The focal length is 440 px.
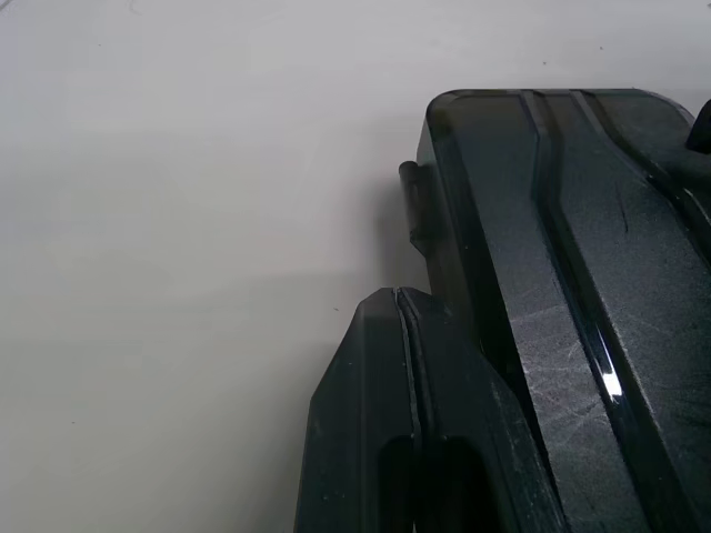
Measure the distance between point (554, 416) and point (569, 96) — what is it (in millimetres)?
99

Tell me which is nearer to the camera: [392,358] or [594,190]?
[392,358]

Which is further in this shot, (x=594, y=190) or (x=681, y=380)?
(x=594, y=190)

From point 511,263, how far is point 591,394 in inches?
1.11

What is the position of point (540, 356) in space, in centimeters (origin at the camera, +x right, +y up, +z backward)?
(3.3, -1.6, -7.7)

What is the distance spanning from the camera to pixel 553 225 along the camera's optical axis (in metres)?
0.095

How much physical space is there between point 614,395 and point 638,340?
1.3 cm

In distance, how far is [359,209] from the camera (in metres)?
0.131

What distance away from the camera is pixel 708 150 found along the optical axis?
114mm

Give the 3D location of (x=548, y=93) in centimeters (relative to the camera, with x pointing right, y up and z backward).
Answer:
(5.7, 5.2, -12.7)

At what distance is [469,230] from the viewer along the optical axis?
0.315 feet

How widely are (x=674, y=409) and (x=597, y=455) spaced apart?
0.017 metres

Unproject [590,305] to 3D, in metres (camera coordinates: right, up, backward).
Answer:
(0.045, -0.007, -0.084)

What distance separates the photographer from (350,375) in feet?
0.211

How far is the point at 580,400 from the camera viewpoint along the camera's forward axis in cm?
7.3

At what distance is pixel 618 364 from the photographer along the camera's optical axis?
0.077 m

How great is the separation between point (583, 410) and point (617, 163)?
6.9cm

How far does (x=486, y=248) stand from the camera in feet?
0.300

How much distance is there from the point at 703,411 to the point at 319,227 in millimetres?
94

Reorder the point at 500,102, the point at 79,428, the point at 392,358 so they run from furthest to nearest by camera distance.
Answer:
the point at 500,102 > the point at 79,428 > the point at 392,358

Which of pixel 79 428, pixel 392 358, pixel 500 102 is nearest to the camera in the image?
pixel 392 358

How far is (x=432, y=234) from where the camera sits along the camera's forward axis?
111 mm

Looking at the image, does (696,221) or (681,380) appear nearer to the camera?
(681,380)
